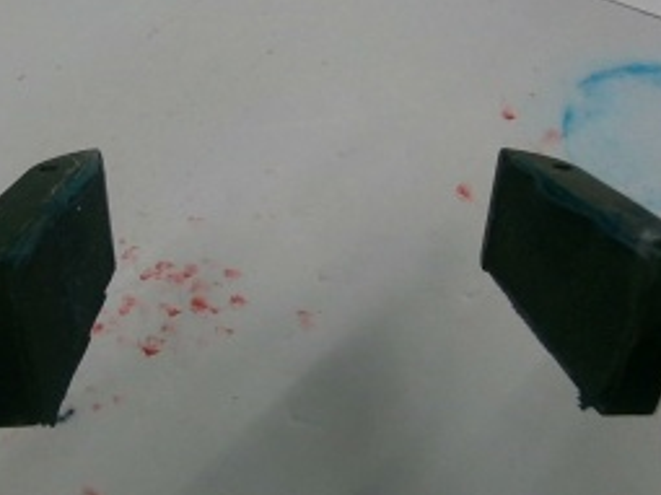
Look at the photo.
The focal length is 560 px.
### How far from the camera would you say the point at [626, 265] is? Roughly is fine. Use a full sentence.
Along the camera's viewing axis, the point at [626, 265] is 81 mm out.

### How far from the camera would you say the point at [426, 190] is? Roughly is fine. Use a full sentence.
Along the camera's viewing axis, the point at [426, 190] is 158 mm out.

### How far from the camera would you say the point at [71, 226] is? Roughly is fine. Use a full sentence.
Along the camera's viewing axis, the point at [71, 226] is 85 mm out.

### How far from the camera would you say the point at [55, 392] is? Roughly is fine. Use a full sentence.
Along the camera's viewing axis, the point at [55, 392] is 80 mm out.

